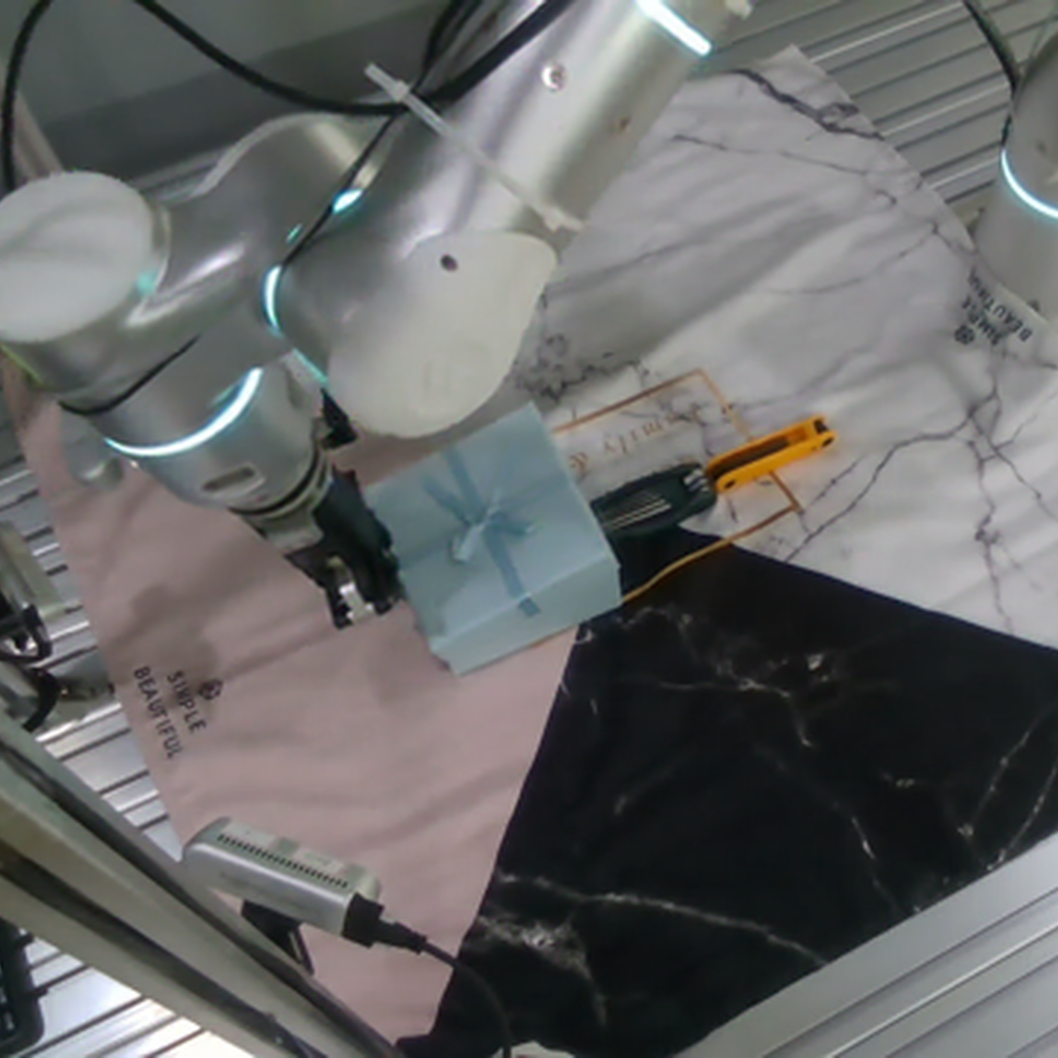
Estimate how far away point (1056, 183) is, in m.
1.056
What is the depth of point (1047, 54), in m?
1.008
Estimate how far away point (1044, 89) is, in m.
1.011
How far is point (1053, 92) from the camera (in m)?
1.003
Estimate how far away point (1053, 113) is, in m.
1.011
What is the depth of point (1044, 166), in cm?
105.1
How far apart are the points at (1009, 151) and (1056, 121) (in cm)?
7.6
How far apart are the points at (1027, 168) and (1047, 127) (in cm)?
4.9
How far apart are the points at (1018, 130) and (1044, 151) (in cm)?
3.4
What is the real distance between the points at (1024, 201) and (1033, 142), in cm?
5.8
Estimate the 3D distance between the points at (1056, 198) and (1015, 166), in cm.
4.4
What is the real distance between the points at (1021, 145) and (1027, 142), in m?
0.010
